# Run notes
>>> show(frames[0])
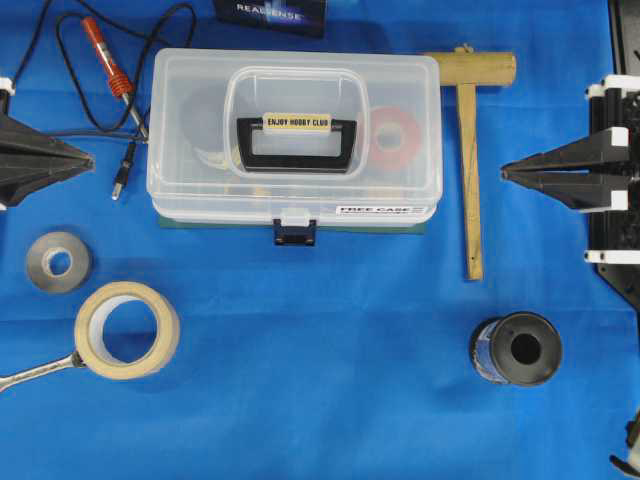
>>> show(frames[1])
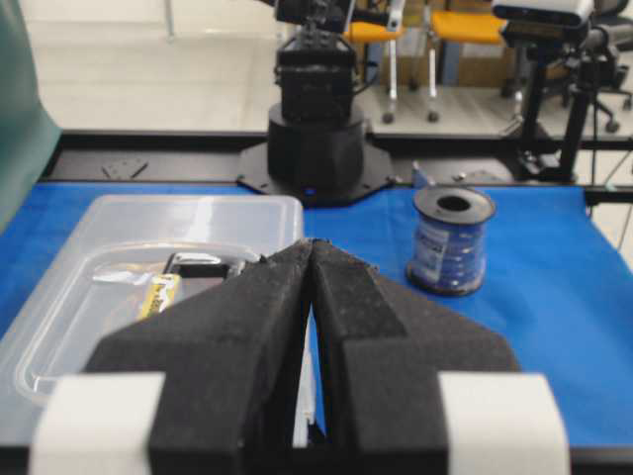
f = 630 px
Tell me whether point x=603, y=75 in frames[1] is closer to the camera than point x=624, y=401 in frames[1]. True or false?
false
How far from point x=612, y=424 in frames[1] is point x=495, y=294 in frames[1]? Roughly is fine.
4 centimetres
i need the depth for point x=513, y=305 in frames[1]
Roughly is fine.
11 centimetres
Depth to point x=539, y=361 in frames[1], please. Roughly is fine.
10 centimetres
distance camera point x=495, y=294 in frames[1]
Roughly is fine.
12 centimetres
